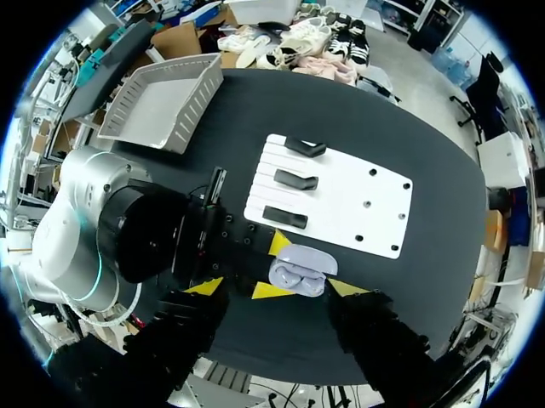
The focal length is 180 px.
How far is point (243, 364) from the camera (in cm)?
29.9
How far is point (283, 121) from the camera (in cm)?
31.4
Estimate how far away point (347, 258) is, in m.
0.29
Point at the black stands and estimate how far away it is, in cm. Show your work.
Position in the image: (295, 180)
Endpoints: (274, 176), (316, 185)
Size in pixels = √((316 − 274)² + (185 − 176)²) = 43 px
Real size ≈ 6.6 cm
Depth = focal length × real size / size in pixels = 180 × 6.6 / 43 = 27.6 cm
